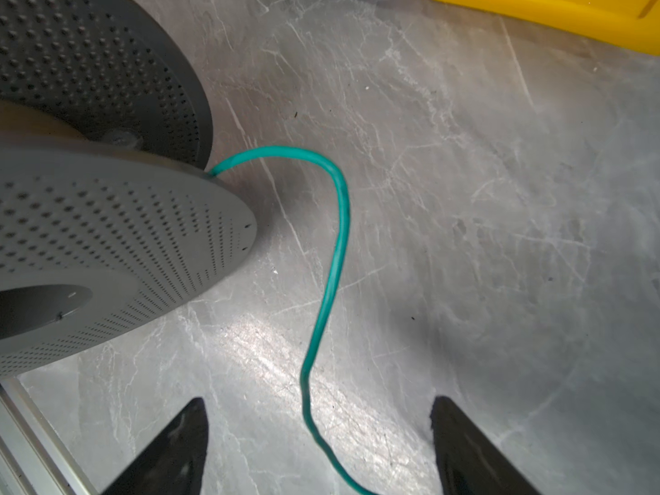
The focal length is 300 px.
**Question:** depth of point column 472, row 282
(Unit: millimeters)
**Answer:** roughly 164 millimeters

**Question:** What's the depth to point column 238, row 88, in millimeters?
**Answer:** roughly 216 millimeters

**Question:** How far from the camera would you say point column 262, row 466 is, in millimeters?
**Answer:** roughly 188 millimeters

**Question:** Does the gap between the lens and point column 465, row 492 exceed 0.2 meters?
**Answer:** no

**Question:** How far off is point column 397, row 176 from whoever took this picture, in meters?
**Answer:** roughly 0.179 meters

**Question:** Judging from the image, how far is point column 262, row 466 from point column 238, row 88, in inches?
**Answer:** roughly 9.3 inches

